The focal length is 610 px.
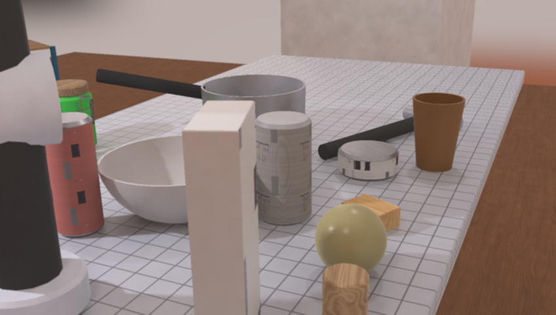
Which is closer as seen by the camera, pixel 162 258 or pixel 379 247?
pixel 379 247

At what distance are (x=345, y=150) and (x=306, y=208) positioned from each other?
17.0cm

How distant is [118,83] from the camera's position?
38.27 inches

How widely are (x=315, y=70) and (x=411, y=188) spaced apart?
0.822 m

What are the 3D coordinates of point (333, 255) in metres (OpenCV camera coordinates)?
(0.052, 0.091, 0.566)

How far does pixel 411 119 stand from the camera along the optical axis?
1034mm

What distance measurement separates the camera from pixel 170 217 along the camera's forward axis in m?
0.680

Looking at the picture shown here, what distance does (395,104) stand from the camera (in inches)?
48.63

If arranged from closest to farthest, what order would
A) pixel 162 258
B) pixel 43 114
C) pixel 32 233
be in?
pixel 43 114 < pixel 32 233 < pixel 162 258

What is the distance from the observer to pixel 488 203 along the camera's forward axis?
258.5 centimetres

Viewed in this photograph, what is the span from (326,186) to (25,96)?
446 millimetres

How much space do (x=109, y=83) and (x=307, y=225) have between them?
0.451 m

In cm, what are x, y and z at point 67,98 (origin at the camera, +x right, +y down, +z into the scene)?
(-32.4, -9.1, 93.2)

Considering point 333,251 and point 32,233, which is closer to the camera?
point 32,233

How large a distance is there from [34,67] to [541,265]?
1.998 m

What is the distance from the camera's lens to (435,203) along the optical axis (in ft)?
2.493

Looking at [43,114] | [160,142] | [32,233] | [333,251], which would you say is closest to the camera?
[43,114]

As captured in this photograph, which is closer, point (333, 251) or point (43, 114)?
point (43, 114)

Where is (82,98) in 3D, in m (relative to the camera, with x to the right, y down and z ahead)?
(-0.304, -0.092, 0.945)

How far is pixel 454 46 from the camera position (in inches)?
88.68

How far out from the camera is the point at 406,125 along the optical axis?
1.019m

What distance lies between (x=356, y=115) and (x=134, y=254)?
0.620 meters

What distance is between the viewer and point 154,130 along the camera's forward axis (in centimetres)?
107.9
